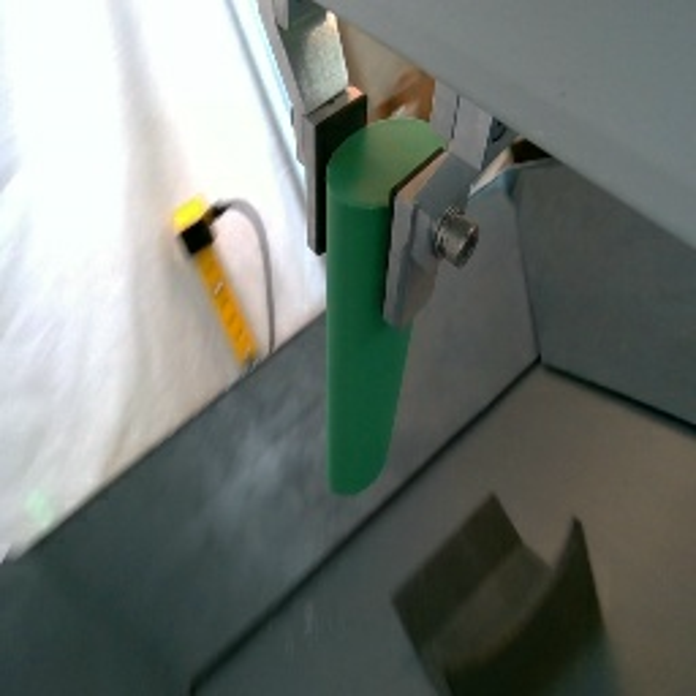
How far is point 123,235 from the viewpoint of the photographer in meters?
0.56

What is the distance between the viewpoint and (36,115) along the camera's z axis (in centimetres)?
51.6

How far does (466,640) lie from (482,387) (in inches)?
10.18

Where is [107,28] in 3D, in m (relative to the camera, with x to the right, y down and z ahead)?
(-0.290, -0.302, 0.525)

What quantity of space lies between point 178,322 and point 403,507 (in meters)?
0.37

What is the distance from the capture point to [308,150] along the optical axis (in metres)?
0.13

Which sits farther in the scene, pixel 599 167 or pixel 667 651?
pixel 667 651

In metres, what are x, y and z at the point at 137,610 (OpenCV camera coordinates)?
(-0.225, 0.217, 0.470)

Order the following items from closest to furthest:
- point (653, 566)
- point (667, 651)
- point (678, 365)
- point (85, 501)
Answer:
point (667, 651)
point (653, 566)
point (678, 365)
point (85, 501)

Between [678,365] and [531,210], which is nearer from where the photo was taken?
[678,365]

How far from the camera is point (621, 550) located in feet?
1.12

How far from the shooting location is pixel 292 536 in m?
0.49

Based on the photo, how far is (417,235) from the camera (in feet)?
0.37

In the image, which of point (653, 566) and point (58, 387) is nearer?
point (653, 566)

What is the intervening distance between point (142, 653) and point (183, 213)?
0.38 metres

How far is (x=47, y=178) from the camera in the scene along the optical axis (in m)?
0.53

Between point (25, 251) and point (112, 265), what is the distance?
0.10 m

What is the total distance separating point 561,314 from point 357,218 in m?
0.49

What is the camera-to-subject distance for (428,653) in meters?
0.35

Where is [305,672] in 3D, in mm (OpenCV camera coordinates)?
(-32, 228, 399)

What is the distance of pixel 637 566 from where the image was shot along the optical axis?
0.33 meters

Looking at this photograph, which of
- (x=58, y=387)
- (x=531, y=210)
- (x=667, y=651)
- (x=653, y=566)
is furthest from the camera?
(x=531, y=210)

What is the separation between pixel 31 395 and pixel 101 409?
8.4cm
